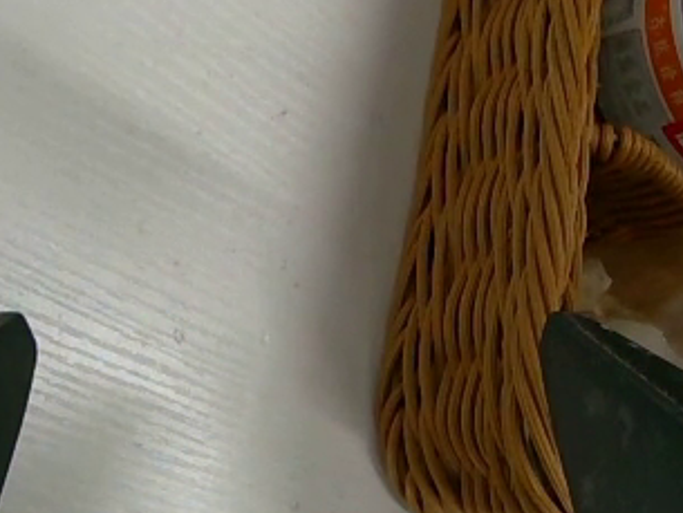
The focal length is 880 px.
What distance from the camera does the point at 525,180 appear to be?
0.696 ft

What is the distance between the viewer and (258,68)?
0.233 meters

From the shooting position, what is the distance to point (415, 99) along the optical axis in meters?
0.268

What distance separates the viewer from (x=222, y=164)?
21.9 cm

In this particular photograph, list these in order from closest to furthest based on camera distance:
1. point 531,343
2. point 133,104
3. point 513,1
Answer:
point 531,343, point 133,104, point 513,1

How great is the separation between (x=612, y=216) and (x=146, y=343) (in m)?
0.135

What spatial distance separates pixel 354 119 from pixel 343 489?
0.335 ft

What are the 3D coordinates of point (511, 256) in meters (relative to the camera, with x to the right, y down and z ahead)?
(0.040, 0.000, 0.210)

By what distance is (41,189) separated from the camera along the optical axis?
0.619 ft

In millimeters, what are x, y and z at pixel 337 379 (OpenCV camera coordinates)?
(-1, 32, 229)

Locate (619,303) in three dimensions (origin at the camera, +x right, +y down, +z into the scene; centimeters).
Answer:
(7.0, 1.2, 22.3)

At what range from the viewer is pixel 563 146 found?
8.04 inches

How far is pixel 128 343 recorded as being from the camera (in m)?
0.195

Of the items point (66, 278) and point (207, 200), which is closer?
point (66, 278)

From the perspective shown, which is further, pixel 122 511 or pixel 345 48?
pixel 345 48

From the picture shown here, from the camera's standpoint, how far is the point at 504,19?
255 millimetres

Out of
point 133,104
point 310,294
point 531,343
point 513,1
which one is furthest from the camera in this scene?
point 513,1

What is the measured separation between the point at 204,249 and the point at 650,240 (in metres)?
0.116

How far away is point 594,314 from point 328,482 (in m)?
0.082

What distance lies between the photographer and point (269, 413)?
21.4 cm

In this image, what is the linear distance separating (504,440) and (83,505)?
0.296ft

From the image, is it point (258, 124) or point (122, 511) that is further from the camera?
point (258, 124)

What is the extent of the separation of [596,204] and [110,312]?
136 millimetres
